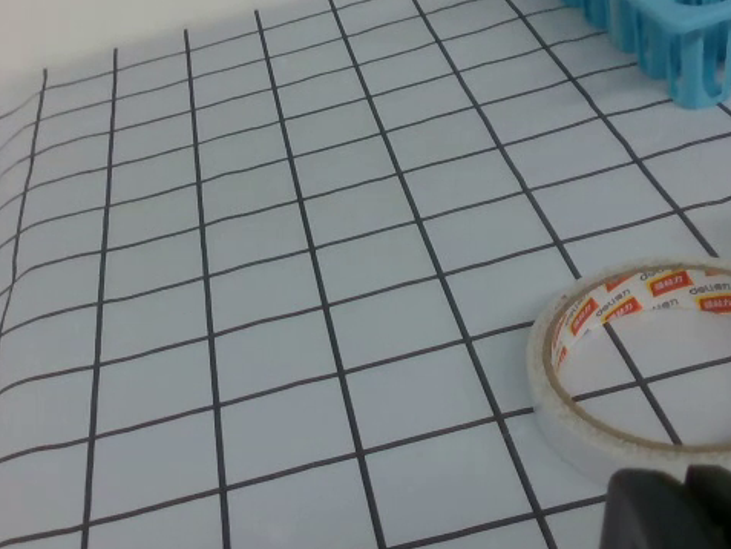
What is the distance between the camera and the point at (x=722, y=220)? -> Roughly 358 mm.
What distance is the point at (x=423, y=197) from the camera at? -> Roughly 406 mm.
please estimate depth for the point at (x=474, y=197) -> Roughly 399 mm.
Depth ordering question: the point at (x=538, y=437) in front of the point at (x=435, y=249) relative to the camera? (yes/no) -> Yes.
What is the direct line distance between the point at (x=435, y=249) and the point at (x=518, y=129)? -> Roughly 88 mm.
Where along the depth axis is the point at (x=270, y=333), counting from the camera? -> Roughly 356 mm.
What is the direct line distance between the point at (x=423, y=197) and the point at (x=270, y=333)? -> Roughly 98 mm.
